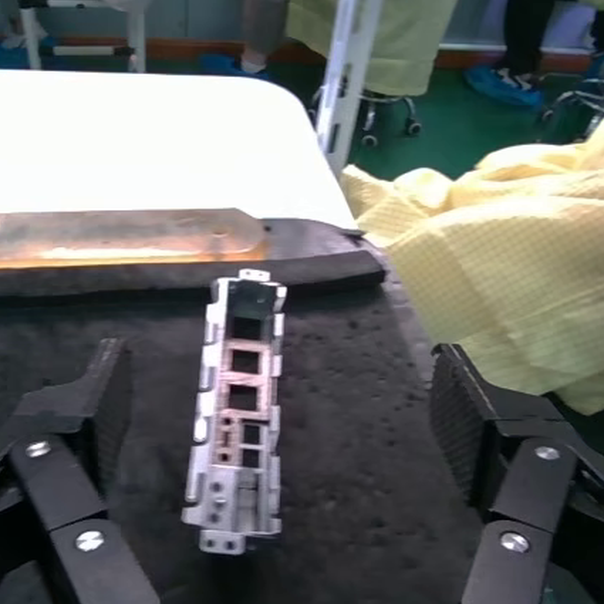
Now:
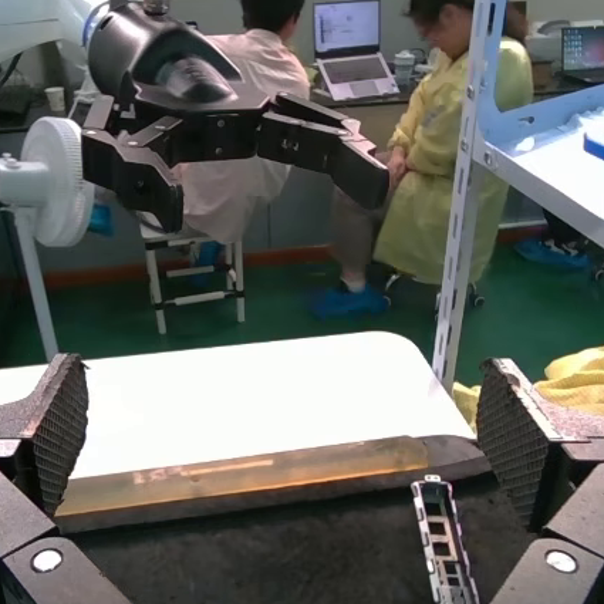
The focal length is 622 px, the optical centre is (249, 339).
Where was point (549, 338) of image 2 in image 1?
hidden
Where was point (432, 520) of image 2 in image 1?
[240, 347]
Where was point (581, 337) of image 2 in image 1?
hidden
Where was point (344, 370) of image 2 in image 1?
[179, 118]
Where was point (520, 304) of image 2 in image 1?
[458, 137]
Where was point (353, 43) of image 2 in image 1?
out of view
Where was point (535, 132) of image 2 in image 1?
out of view
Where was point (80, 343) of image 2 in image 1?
out of view
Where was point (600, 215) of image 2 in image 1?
out of view
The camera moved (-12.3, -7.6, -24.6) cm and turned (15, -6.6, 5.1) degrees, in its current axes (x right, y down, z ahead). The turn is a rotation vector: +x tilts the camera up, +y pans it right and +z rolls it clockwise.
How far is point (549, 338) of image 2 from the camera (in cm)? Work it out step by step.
Same point in image 1: hidden, so can't triangulate
Depth ~ 231.9 cm
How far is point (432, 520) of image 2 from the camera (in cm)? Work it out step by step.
Same point in image 1: (240, 347)
Lens distortion: small
With the camera's turn undone = (240, 347) rotated by (-15, 6.6, -5.1) degrees = (322, 512)
Parallax in x = 322 - 432 = -110 px
Pixels from centre = 322 - 249 = 73 px
Depth = (focal length * move right - pixels from centre * move ahead) / parallax = (622 * (-12.3) - 73 * (-24.6)) / (-110) = (-7650.6 - (-1795.8)) / (-110) = -5854.8 / (-110) = 53.2 cm
